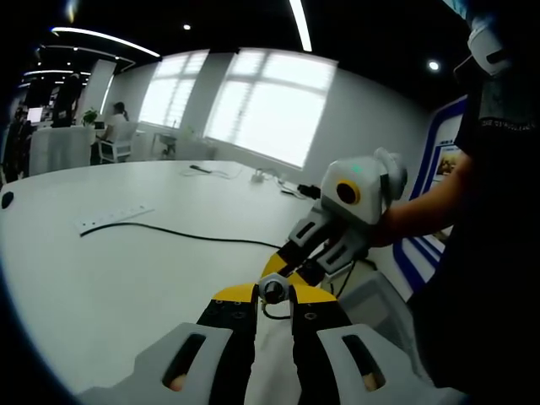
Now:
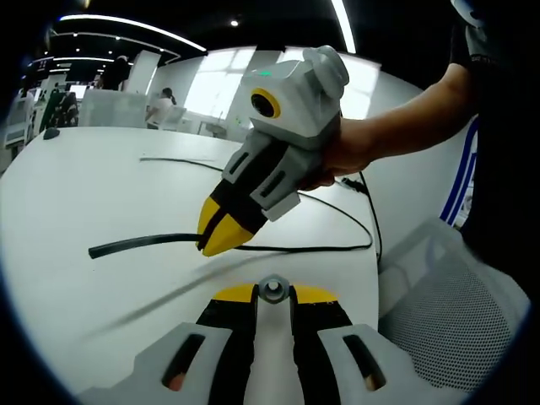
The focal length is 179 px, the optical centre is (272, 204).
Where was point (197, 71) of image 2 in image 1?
[151, 78]
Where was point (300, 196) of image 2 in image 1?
[241, 241]
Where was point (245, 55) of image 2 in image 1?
[198, 59]
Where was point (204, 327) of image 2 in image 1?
on the gripper
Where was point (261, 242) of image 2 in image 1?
hidden
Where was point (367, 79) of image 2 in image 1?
[324, 77]
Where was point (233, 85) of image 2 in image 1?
[185, 92]
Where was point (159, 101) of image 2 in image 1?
[112, 118]
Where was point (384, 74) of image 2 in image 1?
[341, 71]
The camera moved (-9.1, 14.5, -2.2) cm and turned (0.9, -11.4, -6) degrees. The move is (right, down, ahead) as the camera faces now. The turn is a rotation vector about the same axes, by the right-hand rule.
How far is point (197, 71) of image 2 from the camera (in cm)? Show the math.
Match in image 1: (151, 78)
Lens distortion: too large to triangulate
Depth ≈ 355.4 cm
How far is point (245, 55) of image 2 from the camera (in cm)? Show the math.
Match in image 1: (198, 59)
Lens distortion: too large to triangulate
Depth ≈ 285.0 cm
